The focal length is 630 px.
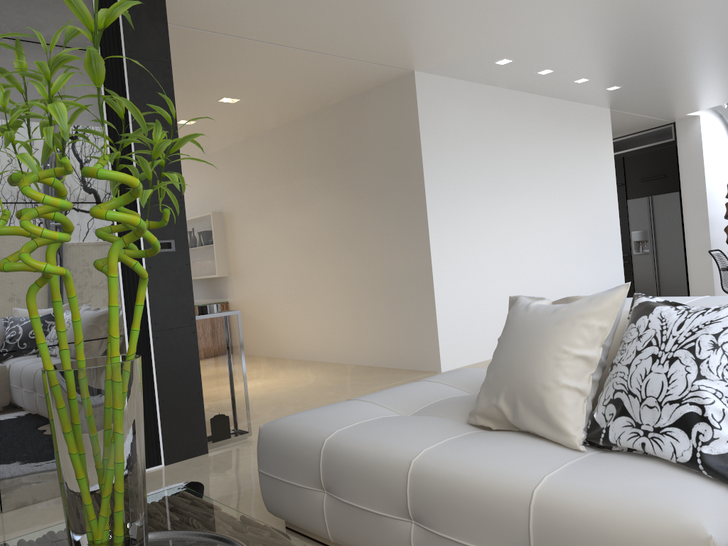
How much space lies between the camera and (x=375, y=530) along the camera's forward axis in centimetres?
214

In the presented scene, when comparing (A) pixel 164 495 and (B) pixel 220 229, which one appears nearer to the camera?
(A) pixel 164 495

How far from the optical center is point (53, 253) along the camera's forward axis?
143 centimetres

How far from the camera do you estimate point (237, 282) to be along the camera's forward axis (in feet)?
28.9

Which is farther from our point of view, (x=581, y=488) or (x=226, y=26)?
(x=226, y=26)

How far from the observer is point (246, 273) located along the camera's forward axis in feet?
28.2

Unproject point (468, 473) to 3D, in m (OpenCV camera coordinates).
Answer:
(0.31, 0.59, 1.87)

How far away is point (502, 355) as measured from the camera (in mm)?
2225

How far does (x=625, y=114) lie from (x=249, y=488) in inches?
312

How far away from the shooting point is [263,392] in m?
5.89

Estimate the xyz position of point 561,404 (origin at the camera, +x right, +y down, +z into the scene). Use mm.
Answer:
(617, 411, 1965)

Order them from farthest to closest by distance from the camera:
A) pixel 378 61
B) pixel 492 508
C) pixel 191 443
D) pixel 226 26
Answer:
pixel 378 61
pixel 226 26
pixel 191 443
pixel 492 508

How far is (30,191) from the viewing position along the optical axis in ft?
3.65

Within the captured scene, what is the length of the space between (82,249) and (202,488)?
148 cm

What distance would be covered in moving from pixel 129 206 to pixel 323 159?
3.65 metres

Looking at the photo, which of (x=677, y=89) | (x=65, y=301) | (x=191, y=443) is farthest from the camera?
(x=677, y=89)

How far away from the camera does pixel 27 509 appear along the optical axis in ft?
10.7

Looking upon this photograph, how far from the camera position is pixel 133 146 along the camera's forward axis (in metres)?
3.77

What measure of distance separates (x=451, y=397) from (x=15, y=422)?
227cm

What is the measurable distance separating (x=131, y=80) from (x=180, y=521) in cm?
286

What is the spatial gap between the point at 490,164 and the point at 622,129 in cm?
466

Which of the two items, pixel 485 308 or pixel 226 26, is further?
pixel 485 308

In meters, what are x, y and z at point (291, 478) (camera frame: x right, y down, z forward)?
(-0.29, 0.81, 2.49)
